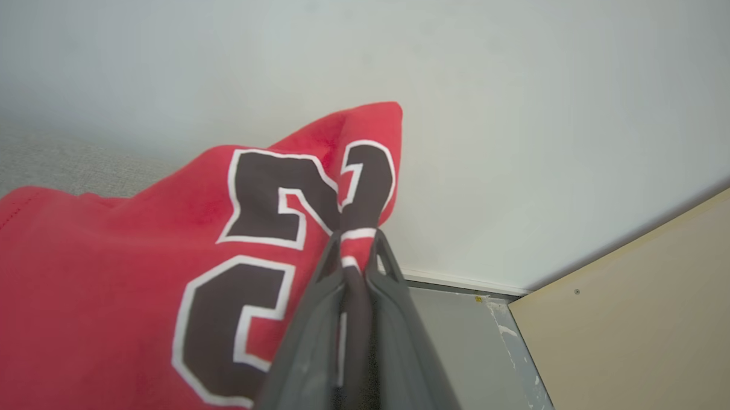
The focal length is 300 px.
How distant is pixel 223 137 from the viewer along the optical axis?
34.9cm

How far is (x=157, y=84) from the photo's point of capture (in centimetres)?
30.1

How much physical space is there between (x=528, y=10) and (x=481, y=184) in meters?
0.222

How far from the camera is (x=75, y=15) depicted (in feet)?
0.829

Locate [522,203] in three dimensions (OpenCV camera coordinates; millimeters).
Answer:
(265, -2, 489)

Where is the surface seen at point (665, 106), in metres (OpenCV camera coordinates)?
(0.402, -0.133, 0.383)

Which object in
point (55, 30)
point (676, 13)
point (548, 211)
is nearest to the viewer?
point (55, 30)

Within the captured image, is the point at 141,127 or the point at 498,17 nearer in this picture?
the point at 498,17

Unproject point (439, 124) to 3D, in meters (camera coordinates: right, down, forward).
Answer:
(0.092, -0.098, 0.370)

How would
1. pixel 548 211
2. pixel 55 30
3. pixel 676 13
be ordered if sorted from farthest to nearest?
1. pixel 548 211
2. pixel 676 13
3. pixel 55 30

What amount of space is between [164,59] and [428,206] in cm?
37.1

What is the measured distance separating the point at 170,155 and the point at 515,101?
41.7 cm

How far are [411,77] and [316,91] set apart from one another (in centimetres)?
10.3

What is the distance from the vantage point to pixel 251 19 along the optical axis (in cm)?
27.4

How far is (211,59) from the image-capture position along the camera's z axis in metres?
0.293

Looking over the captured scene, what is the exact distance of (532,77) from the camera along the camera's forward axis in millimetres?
342

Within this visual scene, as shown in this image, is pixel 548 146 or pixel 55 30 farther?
pixel 548 146

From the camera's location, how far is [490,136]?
1.284ft

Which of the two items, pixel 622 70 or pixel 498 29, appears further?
pixel 622 70

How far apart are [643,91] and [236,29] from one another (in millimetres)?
479

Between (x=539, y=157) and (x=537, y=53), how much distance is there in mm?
153

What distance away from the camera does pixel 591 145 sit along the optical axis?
42.0cm

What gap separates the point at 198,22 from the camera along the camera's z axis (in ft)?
0.888
